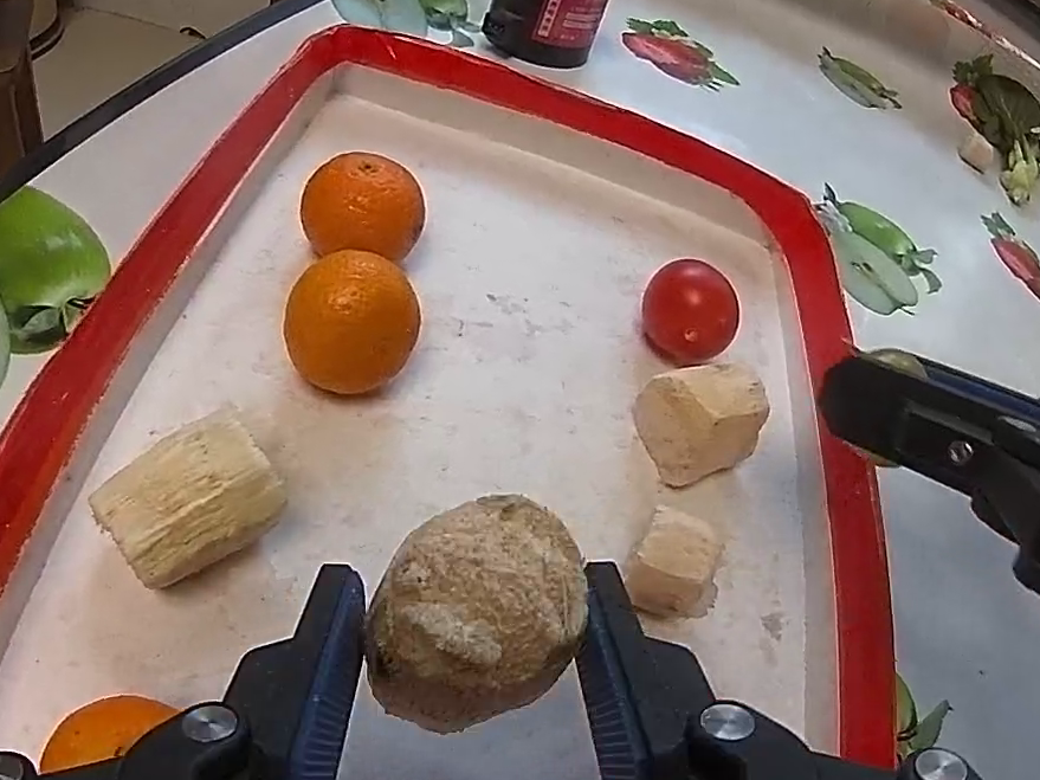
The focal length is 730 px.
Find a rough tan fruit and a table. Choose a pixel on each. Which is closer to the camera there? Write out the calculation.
Rough tan fruit: pixel (477, 608), depth ~ 10.2 cm
Table: pixel (1034, 330), depth ~ 32.0 cm
Compare the depths: 10.2 < 32.0
Closer to the camera: rough tan fruit
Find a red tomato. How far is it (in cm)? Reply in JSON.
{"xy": [690, 307], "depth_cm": 20.9}
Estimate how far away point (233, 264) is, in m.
0.21
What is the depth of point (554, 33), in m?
0.33
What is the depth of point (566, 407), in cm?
20.4
